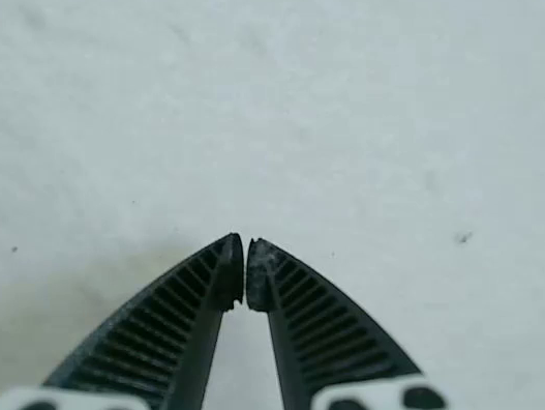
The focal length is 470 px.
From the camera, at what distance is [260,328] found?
0.153m

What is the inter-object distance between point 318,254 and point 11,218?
0.096m

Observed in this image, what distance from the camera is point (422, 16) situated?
0.575 ft

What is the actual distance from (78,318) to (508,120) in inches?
6.61

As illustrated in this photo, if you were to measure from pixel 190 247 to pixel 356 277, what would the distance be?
0.058 metres

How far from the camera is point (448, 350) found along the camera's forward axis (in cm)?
17.1

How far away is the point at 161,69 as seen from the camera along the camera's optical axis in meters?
0.150

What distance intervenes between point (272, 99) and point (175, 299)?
0.081 metres

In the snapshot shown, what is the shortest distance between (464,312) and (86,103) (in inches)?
5.84

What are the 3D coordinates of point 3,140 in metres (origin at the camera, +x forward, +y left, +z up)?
(0.138, 0.080, 0.019)

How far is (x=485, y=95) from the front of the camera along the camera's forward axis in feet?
0.592

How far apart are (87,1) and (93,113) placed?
1.41 inches

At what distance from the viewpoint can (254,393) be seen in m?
0.152

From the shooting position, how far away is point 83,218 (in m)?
0.142

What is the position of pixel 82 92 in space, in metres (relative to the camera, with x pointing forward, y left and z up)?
(0.144, 0.059, 0.035)

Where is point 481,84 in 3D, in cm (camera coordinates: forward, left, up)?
(18.0, -7.9, 4.6)

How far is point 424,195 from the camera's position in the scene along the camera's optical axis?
0.562ft

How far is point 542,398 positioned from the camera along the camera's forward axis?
7.08 inches
